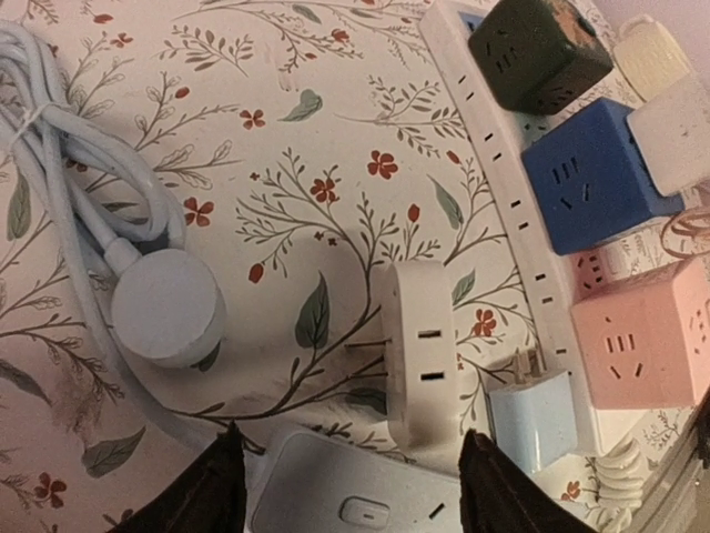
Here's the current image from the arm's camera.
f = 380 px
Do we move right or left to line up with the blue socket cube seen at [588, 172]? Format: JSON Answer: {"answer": "right"}
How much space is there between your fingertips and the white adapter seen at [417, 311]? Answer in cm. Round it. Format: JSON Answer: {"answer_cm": 4}
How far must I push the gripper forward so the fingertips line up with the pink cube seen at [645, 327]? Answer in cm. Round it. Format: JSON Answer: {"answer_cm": 4}
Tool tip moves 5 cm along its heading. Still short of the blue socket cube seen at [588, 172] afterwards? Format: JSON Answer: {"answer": true}
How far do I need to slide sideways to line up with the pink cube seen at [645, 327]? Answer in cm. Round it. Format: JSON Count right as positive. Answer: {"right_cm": 13}
